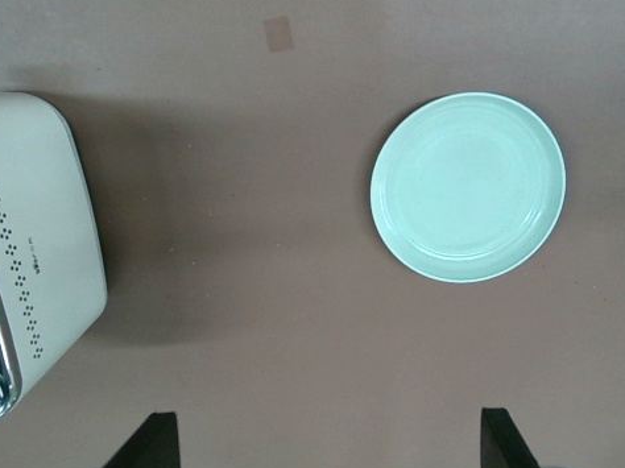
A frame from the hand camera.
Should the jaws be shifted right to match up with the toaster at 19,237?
no

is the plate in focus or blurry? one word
Focused

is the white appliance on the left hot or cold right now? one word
Unknown

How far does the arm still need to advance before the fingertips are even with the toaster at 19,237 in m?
Approx. 0.240 meters.

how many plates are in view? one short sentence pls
There is one plate.

